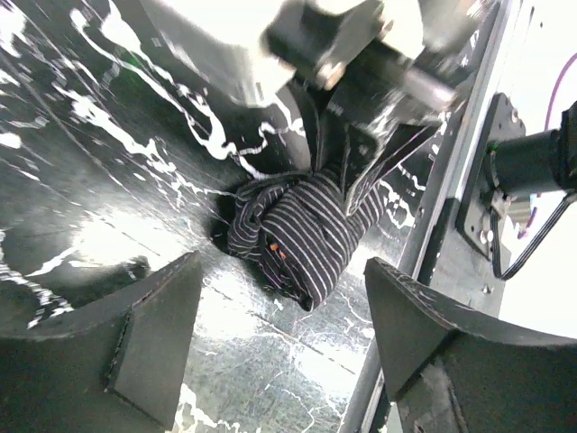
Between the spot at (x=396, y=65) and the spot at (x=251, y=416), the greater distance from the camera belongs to the spot at (x=251, y=416).
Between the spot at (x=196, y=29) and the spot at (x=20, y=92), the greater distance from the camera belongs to the spot at (x=20, y=92).
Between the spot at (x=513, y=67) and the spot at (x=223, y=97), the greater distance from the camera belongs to the spot at (x=513, y=67).
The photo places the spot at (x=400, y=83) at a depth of 114 millimetres.
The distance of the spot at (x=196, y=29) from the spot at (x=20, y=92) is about 137 millimetres.
